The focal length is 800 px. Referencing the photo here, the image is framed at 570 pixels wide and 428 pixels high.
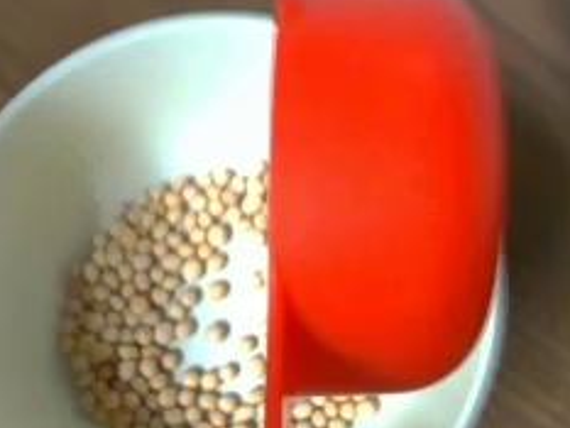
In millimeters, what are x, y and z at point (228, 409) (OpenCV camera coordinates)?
(-20, 68, 274)

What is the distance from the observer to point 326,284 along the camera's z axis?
0.09m

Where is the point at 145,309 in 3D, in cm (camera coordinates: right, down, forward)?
(-5.0, 3.5, 28.4)

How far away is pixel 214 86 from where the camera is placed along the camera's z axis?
272 millimetres

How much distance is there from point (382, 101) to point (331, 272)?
0.067 feet

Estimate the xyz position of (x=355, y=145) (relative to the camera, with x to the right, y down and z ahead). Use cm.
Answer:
(0.8, -0.8, 9.1)

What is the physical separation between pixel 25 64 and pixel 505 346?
24.9cm

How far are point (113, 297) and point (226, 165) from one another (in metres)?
0.06

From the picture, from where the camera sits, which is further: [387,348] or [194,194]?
[194,194]

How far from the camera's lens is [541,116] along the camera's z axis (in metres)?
0.34

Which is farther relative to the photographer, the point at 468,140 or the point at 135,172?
the point at 135,172

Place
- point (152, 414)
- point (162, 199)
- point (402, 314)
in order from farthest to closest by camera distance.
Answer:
point (162, 199), point (152, 414), point (402, 314)

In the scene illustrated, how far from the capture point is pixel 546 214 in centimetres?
33.1

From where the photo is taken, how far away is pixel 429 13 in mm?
99

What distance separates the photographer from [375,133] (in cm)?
9.2

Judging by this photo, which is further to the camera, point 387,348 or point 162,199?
point 162,199

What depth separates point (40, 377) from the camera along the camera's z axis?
267 mm

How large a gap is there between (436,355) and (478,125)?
28 mm

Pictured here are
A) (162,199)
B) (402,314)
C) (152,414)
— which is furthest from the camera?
(162,199)

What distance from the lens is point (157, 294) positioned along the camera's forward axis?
0.941 ft

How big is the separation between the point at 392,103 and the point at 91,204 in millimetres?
217

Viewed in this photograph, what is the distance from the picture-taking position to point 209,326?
0.28 m

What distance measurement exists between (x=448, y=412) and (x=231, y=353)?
0.299 ft
